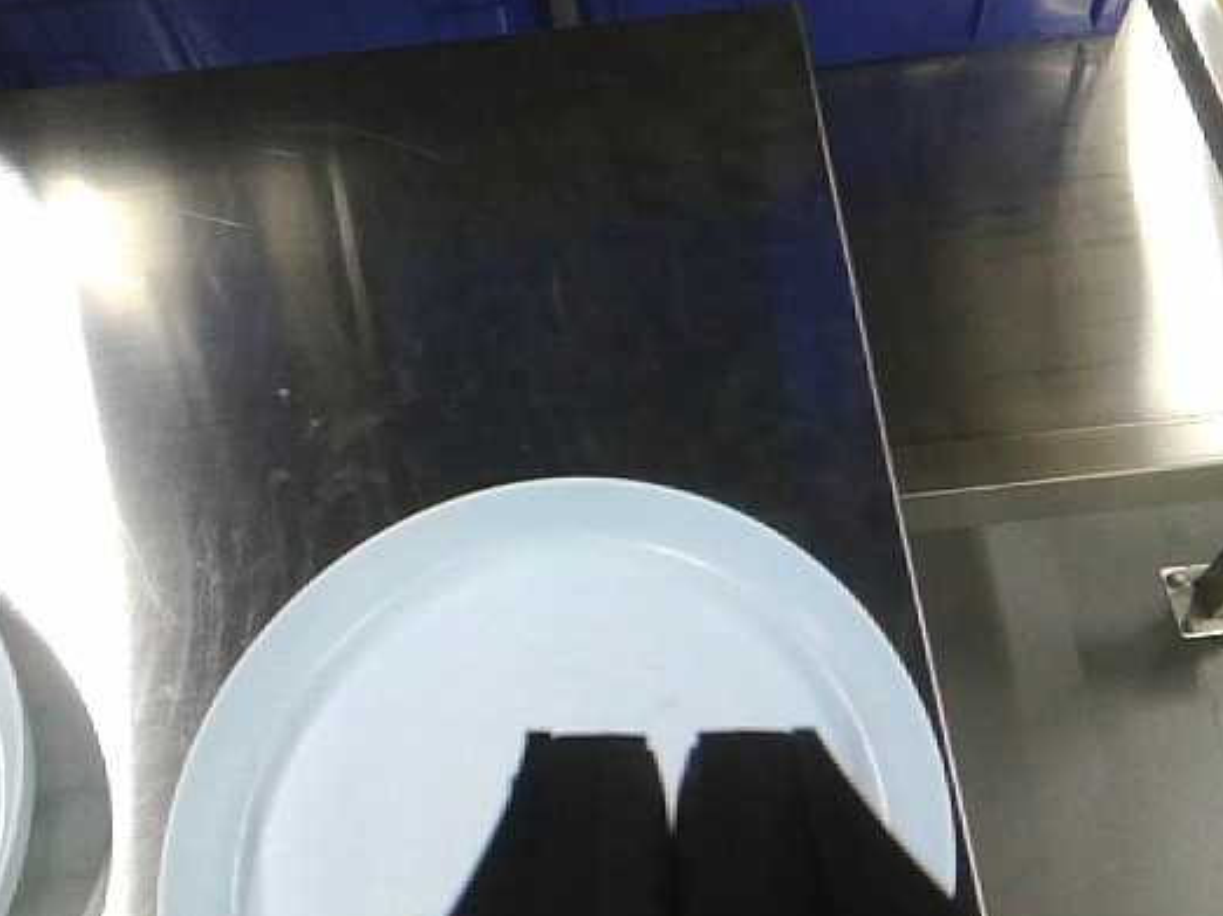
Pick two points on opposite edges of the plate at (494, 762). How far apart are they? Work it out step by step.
Actual size ≈ 18.5 cm
Endpoints: (163, 871), (882, 635)
Size in pixels = √((882 - 163)² + (871 - 635)²) = 757 px
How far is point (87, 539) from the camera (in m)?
0.345
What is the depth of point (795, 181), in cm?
39.8
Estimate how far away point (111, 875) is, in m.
0.293
